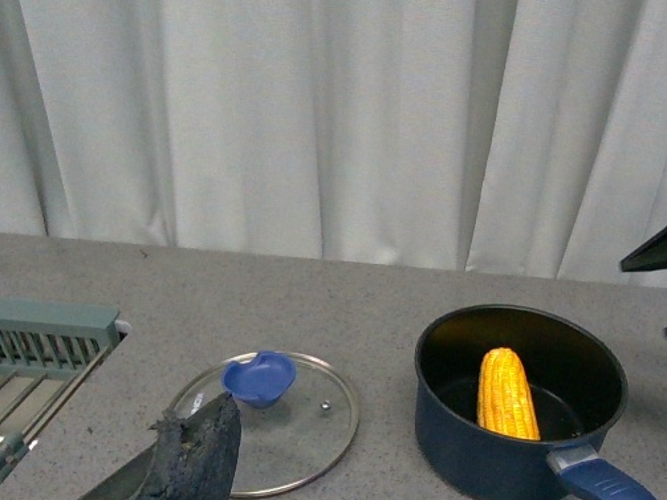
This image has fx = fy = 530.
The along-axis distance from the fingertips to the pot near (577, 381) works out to 31cm.
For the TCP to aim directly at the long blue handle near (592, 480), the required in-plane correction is 11cm right and 19cm down.
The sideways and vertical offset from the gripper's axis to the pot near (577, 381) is 14cm right and 22cm down.
